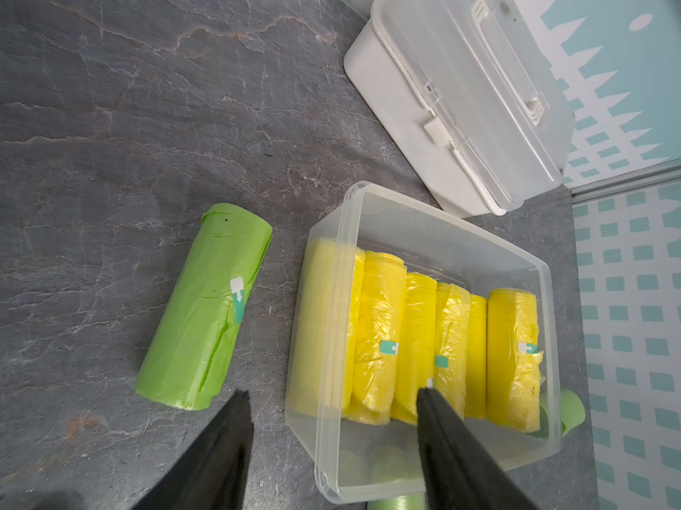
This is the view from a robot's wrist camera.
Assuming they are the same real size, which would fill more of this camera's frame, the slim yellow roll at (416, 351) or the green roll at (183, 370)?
the green roll

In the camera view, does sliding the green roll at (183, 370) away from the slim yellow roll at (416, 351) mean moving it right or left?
left

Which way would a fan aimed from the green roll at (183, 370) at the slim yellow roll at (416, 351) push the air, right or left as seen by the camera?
right

